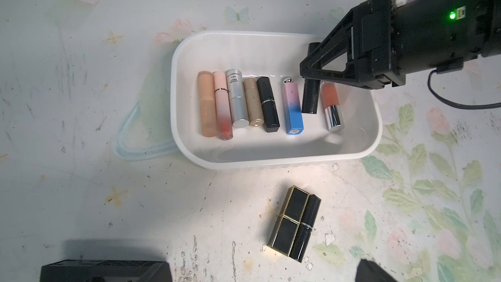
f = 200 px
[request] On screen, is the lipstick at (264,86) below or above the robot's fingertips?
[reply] The lipstick at (264,86) appears above the robot's fingertips in the picture.
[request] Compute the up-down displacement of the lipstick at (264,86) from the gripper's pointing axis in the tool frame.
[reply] 3.7 cm up in the tool frame.
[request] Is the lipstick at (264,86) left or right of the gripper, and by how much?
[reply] Approximately 0.2 cm to the right.
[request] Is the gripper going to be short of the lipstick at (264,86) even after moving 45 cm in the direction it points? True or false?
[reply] False
